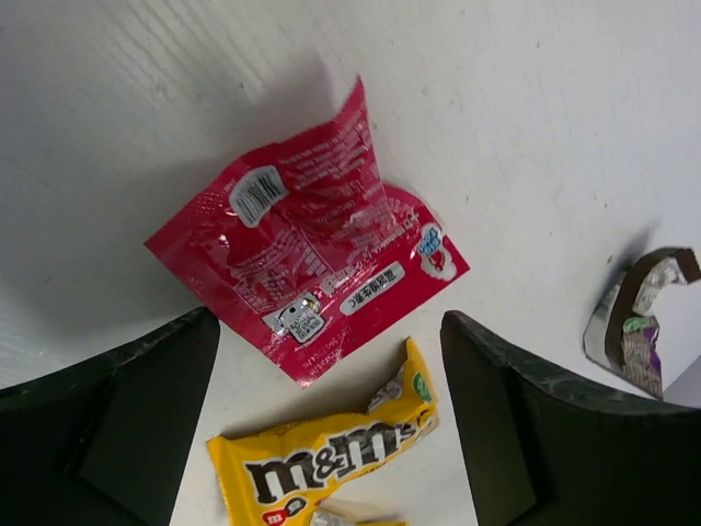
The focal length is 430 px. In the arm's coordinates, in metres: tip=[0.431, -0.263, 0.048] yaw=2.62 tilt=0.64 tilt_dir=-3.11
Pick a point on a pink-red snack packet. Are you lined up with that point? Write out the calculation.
Pink-red snack packet: pixel (310, 254)
Going straight down, the gripper lands at: (305, 292)
Gap right in the picture ≈ 0.000 m
Gap up in the picture ≈ 0.018 m
Picture right, in the arm's axes = (cos(yaw), sin(yaw)) = (cos(2.62), sin(2.62)) = (-0.867, 0.498)
Picture up, in the arm's axes = (-sin(yaw), cos(yaw)) = (-0.498, -0.867)
Move = gap right × picture right + gap up × picture up = 0.000 × (-0.867, 0.498) + 0.018 × (-0.498, -0.867) = (-0.009, -0.016) m
New position = tip + move = (0.431, -0.263) + (-0.009, -0.016) = (0.422, -0.279) m
Distance to move = √((-0.009)² + (-0.016)²) = 0.018 m
Lined up (within 0.02 m)? 0.018 < 0.02, so yes
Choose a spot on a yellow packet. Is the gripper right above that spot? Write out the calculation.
Yellow packet: pixel (276, 473)
Going straight down, the gripper lands at: (305, 292)
Gap right in the picture ≈ -0.024 m
Gap up in the picture ≈ -0.084 m
Picture right, in the arm's axes = (cos(yaw), sin(yaw)) = (cos(2.62), sin(2.62)) = (-0.867, 0.498)
Picture up, in the arm's axes = (-sin(yaw), cos(yaw)) = (-0.498, -0.867)
Move = gap right × picture right + gap up × picture up = -0.024 × (-0.867, 0.498) + (-0.084) × (-0.498, -0.867) = (0.063, 0.061) m
New position = tip + move = (0.431, -0.263) + (0.063, 0.061) = (0.494, -0.202) m
Distance to move = √(0.063² + 0.061²) = 0.088 m
Lined up (within 0.02 m)? 0.088 ≥ 0.02, so no
